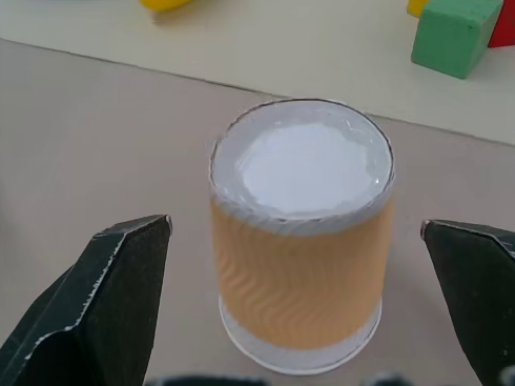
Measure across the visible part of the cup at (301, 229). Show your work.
Physical size: about 10.7 cm
Edge pixels: (301, 99), (301, 374)
Size in pixels = 374 - 99 = 275 px
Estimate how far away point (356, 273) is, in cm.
13.5
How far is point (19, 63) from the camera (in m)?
0.332
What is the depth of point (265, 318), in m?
0.151
